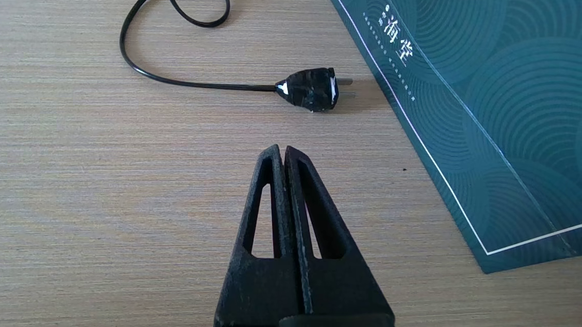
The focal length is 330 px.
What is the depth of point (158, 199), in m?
0.210
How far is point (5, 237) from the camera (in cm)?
19.5
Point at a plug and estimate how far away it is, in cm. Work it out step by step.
Position in the image: (309, 88)
Endpoints: (293, 74), (336, 101)
Apparent size = sqrt((336 - 293)^2 + (101 - 74)^2) = 51 px
Real size ≈ 3.6 cm
Depth = focal length * real size / apparent size = 330 * 3.6 / 51 = 23.3 cm
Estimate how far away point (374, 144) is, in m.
0.240
